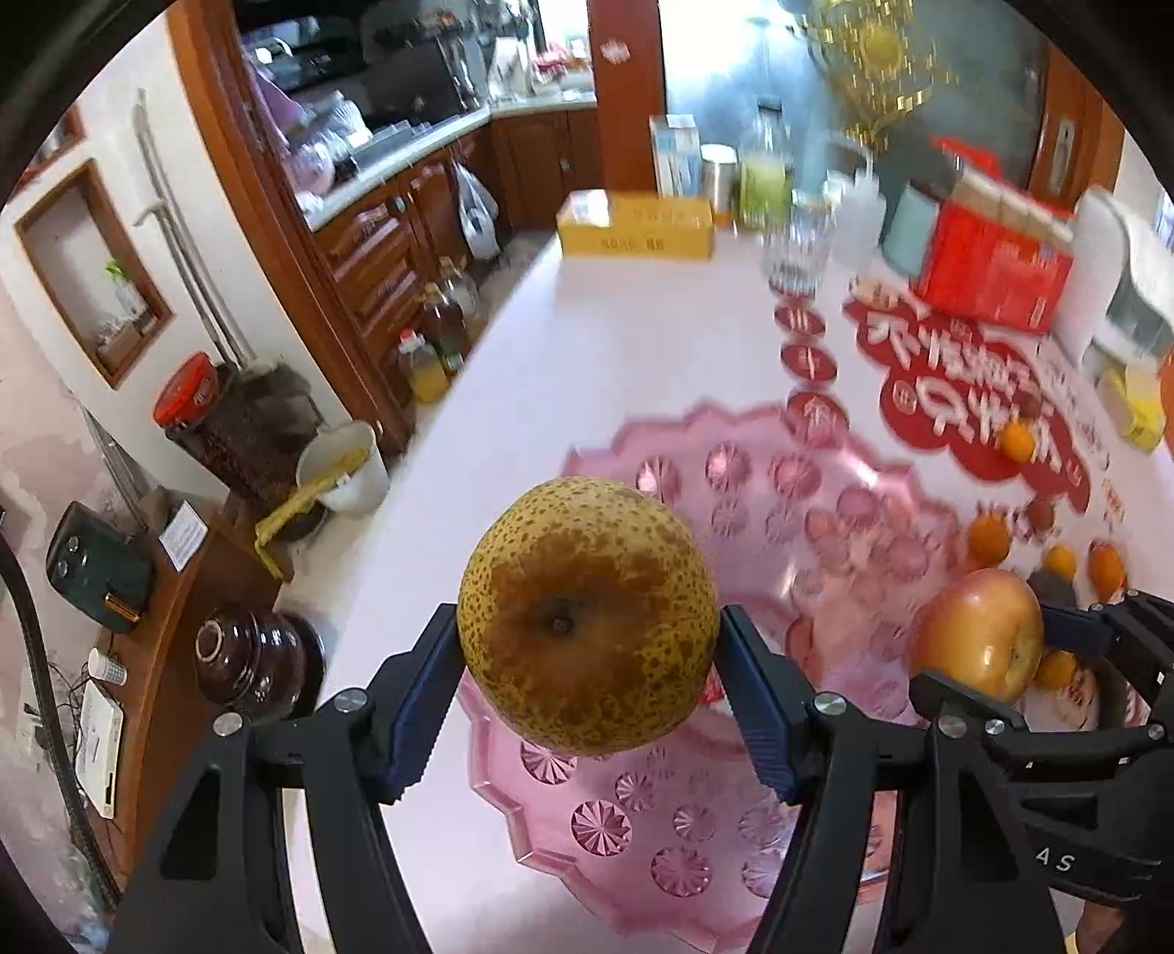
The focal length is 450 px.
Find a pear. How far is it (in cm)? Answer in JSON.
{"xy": [588, 613], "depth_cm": 9.1}
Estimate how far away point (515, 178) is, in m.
1.699
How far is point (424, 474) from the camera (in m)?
0.337
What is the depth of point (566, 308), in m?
0.436
